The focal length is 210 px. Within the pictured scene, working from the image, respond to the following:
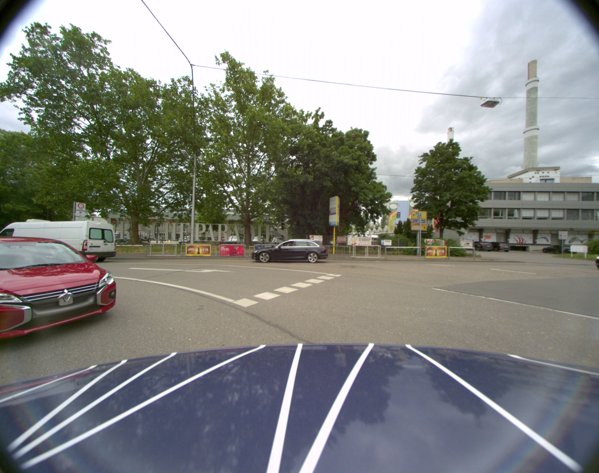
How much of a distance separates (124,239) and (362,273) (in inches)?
1067

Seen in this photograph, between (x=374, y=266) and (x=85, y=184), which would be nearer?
(x=374, y=266)

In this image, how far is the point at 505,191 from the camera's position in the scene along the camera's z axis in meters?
38.8

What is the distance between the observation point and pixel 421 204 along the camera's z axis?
2169cm

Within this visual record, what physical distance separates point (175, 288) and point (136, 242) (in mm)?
21572

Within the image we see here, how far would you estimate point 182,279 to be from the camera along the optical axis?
7700 mm

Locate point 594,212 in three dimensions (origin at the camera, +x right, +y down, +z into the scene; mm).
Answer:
(52869, -4717, 37829)

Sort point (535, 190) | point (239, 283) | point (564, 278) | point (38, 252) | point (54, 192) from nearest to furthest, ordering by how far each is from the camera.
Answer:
1. point (38, 252)
2. point (239, 283)
3. point (564, 278)
4. point (54, 192)
5. point (535, 190)

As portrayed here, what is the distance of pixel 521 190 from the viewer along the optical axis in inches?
1516

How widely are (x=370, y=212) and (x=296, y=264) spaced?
13.0 metres

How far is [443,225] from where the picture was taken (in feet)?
72.2

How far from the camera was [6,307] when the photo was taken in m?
2.73

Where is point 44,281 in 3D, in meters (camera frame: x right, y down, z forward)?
(-4.10, 0.68, 3.38)

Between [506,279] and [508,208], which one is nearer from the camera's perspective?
[506,279]

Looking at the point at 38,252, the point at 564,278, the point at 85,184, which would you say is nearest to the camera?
the point at 38,252

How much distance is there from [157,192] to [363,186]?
20.0 meters

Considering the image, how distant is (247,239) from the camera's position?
21727 mm

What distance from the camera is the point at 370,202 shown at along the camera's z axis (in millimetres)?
17835

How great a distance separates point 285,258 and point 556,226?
5370cm

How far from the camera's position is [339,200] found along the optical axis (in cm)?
1848

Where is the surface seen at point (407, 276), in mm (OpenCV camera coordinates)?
(4502, 1583, 8885)

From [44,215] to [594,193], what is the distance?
87931 millimetres

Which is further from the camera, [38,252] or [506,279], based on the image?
[506,279]
